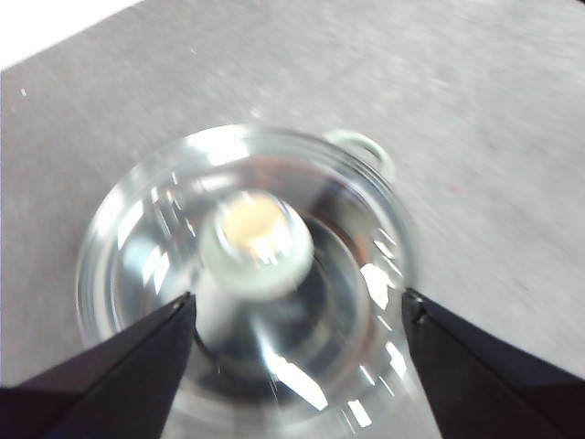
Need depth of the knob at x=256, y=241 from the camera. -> Maybe 24.5 cm.
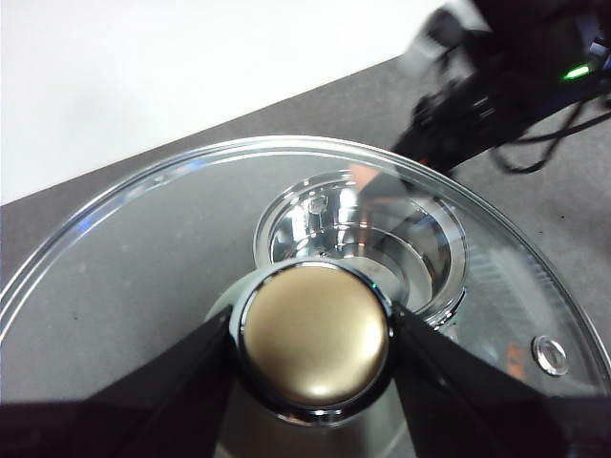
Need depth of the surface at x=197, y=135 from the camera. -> Maybe 84.1 cm.
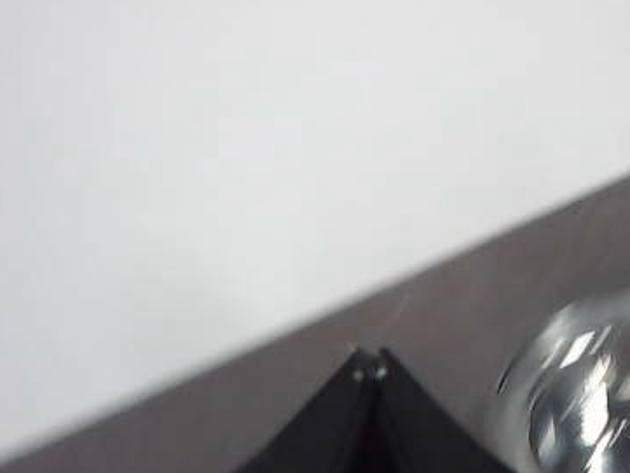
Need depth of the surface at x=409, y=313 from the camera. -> Maybe 81.2 cm.
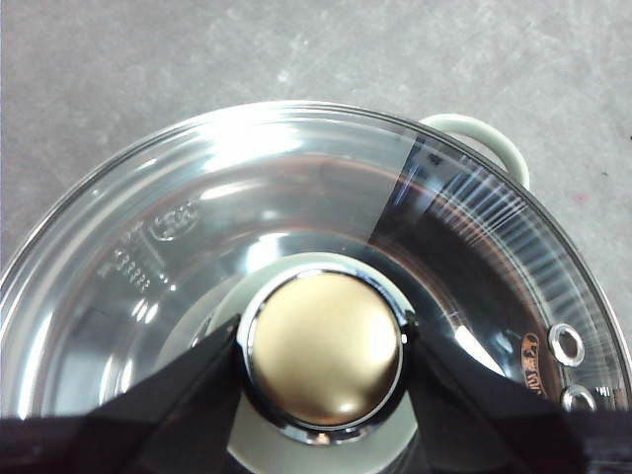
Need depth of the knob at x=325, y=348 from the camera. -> Maybe 10.4 cm.
